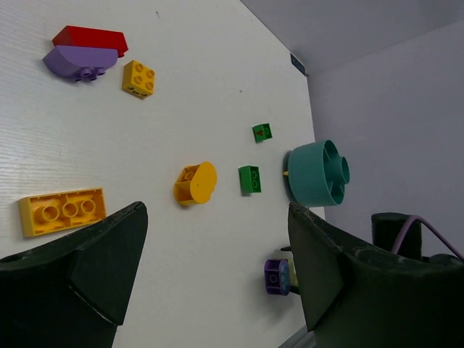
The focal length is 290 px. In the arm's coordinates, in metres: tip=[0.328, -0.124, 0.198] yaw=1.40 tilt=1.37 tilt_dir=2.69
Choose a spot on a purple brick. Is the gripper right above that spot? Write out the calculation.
Purple brick: at (76, 63)
Going straight down, the gripper lands at: (55, 235)
Offset right in the image ≈ -0.028 m, after correcting for the viewing angle (in raw pixels, the point is right of the landing spot)
Offset up in the image ≈ 0.151 m
Image right, in the arm's axes = (cos(yaw), sin(yaw)) = (cos(1.40), sin(1.40)) = (0.170, 0.985)
Image up, in the arm's axes = (-sin(yaw), cos(yaw)) = (-0.985, 0.170)
Move = offset right × image right + offset up × image up = -0.028 × (0.170, 0.985) + 0.151 × (-0.985, 0.170) = (-0.153, -0.002) m
Goal = tip + move = (0.328, -0.124) + (-0.153, -0.002) = (0.175, -0.126) m
Length of the move = √((-0.153)² + (-0.002)²) = 0.153 m
Lined up (within 0.02 m)? 0.153 ≥ 0.02, so no
